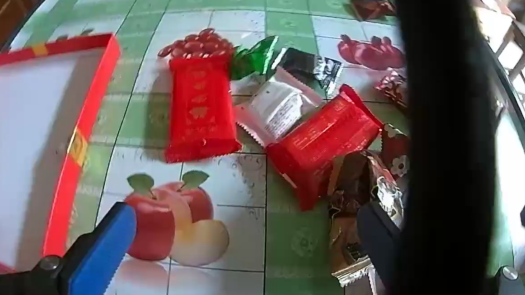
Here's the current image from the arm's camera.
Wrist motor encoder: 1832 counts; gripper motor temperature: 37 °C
1. Please compute the straight-line distance between the long red pack at (201, 105) and the red box at (8, 141). In centimetres, please. Number only.
23.0
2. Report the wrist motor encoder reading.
1832 counts
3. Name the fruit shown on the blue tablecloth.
The tablecloth is green and white; it shows apples.
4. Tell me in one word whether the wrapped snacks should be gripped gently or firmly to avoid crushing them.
Gently
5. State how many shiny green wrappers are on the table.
One
6. Width across the long red pack at (201, 105), please. In centimetres, please. Number only.
5.5
